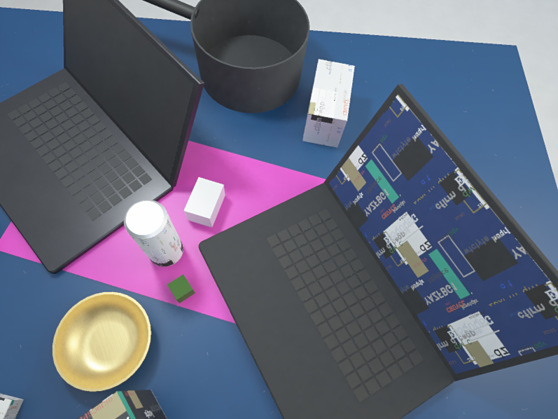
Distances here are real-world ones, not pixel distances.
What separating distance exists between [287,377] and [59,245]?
0.39 meters

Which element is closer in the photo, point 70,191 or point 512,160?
point 70,191

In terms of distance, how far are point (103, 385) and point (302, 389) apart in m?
0.26

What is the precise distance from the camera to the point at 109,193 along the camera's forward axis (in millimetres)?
630

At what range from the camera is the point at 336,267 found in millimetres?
604

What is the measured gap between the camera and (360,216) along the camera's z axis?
614mm

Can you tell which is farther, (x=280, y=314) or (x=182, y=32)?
(x=182, y=32)

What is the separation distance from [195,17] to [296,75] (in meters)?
0.20

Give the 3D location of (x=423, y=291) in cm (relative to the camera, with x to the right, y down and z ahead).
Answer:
(20.3, 11.4, 55.2)

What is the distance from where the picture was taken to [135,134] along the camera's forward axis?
25.71 inches

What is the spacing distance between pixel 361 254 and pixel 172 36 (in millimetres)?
569

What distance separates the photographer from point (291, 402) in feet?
1.73

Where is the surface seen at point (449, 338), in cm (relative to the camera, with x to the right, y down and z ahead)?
(23.2, 17.5, 53.7)

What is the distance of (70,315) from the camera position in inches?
21.20

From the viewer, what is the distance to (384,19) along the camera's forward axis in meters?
1.83

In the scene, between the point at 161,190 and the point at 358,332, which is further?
the point at 161,190

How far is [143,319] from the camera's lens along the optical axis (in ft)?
1.80
